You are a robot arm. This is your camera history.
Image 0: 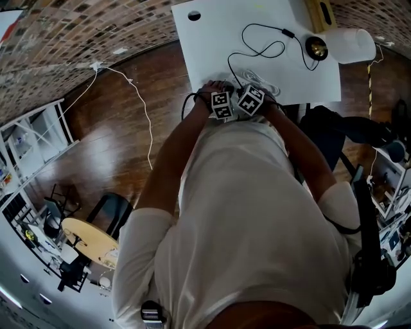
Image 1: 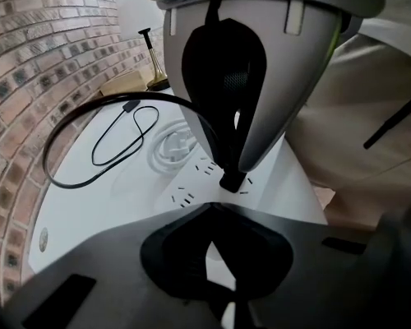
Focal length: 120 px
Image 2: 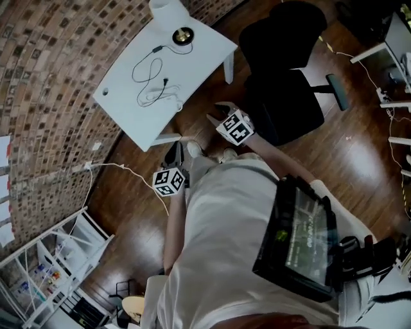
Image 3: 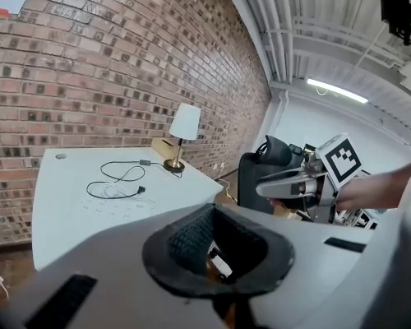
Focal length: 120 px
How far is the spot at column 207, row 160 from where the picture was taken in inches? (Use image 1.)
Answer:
5.6 inches
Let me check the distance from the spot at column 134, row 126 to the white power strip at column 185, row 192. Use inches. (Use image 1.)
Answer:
9.4 inches
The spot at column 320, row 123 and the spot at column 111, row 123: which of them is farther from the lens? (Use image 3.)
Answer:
the spot at column 320, row 123
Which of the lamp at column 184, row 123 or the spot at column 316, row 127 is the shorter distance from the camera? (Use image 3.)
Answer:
the lamp at column 184, row 123
